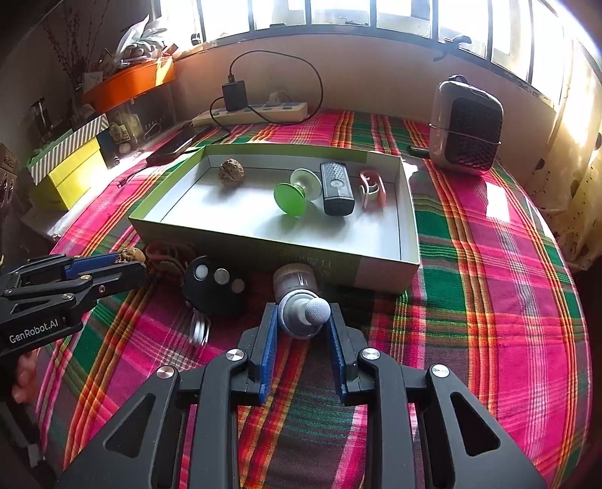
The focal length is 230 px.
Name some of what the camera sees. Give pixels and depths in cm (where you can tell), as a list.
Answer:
- round black key fob (215, 286): 14.3 cm
- shiny metal ring (198, 328)

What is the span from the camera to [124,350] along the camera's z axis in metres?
0.128

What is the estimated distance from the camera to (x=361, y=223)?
0.651ft

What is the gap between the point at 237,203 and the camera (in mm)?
227

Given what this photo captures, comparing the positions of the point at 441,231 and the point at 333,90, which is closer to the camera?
the point at 441,231

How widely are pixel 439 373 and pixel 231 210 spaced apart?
0.214 metres

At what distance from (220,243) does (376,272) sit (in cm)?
10.7

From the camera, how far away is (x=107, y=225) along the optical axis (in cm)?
23.2

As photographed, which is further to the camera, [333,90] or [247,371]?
[333,90]

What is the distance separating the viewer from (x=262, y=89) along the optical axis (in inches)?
18.08

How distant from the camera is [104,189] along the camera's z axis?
308 mm

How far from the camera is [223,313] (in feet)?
0.460

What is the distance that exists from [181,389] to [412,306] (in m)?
0.146

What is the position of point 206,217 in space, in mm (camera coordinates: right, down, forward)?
(-93, -35, 217)

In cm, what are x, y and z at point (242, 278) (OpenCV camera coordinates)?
(-3.9, 1.8, 15.5)

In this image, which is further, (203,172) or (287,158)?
(203,172)

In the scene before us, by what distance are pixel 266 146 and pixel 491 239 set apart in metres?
0.273

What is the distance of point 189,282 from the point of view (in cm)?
13.9
